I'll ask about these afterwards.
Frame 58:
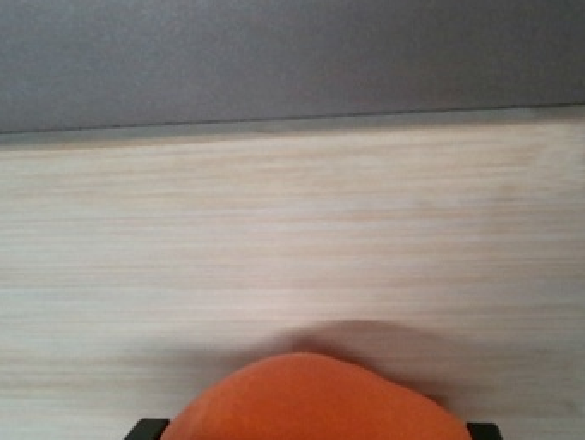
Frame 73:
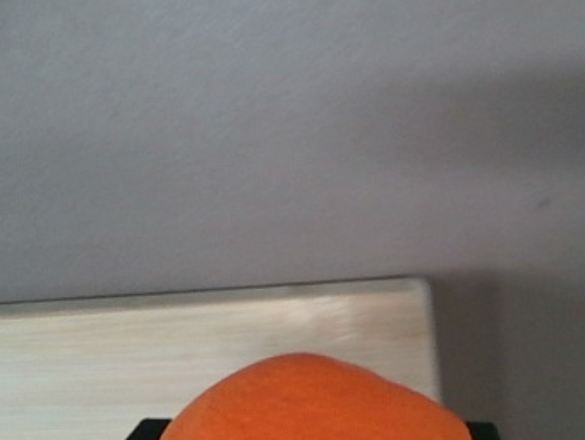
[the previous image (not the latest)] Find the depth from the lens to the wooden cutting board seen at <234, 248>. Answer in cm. Roughly 15.7 centimeters from the viewpoint.
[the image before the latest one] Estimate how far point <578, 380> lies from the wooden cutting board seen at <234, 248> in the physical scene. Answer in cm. About 8.7 centimeters, straight-line.
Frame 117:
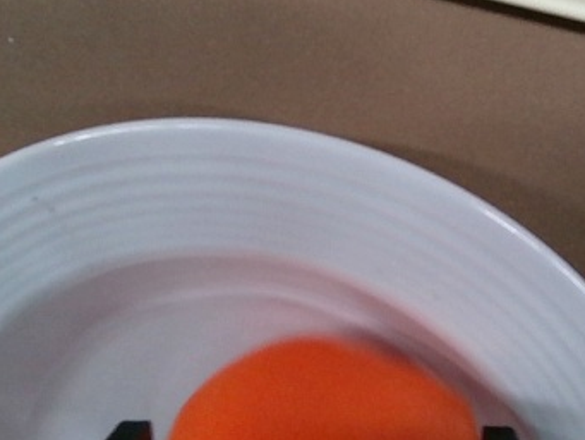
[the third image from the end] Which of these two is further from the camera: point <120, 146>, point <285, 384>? I'd go with point <120, 146>.
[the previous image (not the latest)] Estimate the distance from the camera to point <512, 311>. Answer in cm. 22.5 centimeters from the camera.
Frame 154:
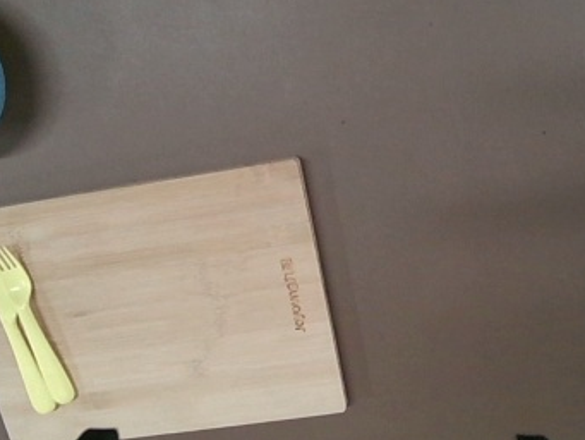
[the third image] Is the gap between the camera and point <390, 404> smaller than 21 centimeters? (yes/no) yes
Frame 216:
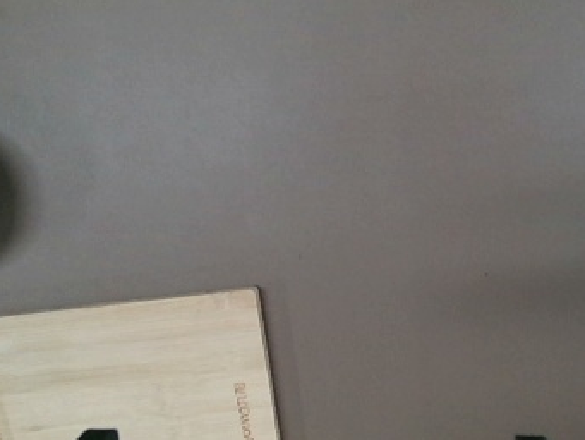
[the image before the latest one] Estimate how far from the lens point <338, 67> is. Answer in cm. About 54.5 centimeters from the camera.
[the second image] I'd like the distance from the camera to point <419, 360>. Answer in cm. It's about 22.0 centimeters away.
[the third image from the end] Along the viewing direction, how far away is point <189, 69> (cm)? It's about 16.3 centimeters away.
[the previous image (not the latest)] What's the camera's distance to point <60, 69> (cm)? Around 57.8 centimeters.
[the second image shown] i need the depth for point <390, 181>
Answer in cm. Roughly 22.4 centimeters from the viewpoint.
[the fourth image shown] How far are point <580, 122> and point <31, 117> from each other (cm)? Estimated: 46.4 centimeters.
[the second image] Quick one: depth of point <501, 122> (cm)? Depth: 21.2 centimeters.
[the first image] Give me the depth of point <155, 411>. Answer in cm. That's 17.9 centimeters.
